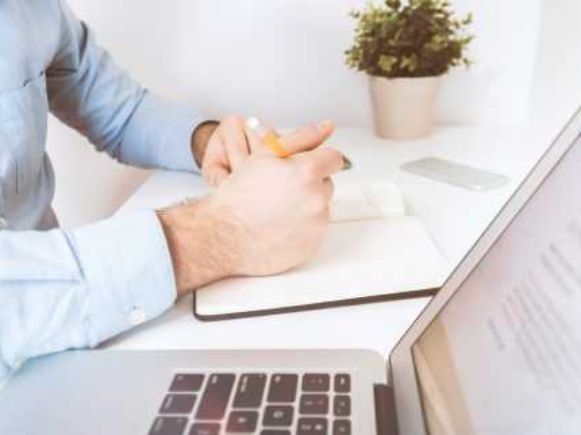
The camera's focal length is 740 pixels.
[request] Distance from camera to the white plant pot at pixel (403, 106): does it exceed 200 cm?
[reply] No.
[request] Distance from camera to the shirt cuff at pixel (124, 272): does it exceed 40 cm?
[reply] Yes.
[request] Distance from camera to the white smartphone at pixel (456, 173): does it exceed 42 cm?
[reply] Yes.
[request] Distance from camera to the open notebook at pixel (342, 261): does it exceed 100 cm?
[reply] No.
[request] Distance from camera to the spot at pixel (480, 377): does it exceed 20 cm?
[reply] Yes.
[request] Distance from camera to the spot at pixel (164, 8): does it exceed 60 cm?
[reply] Yes.
